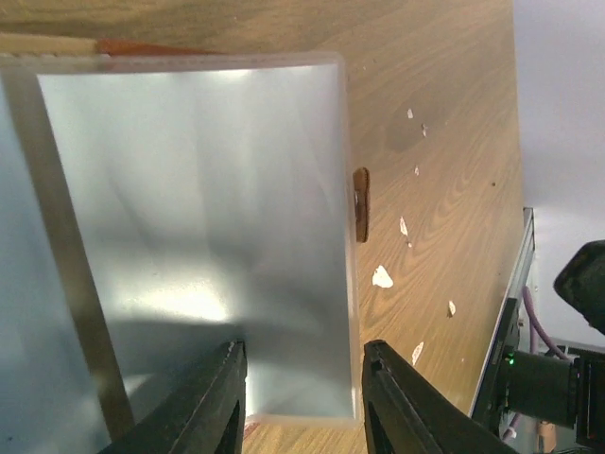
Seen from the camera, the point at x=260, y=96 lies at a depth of 8 centimeters.
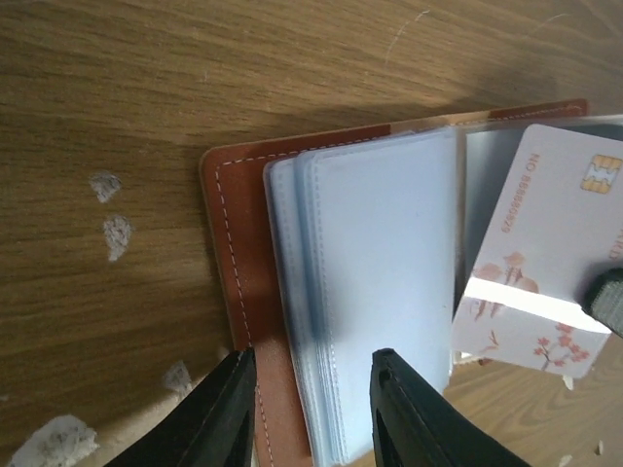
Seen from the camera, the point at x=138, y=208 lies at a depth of 8 centimeters.
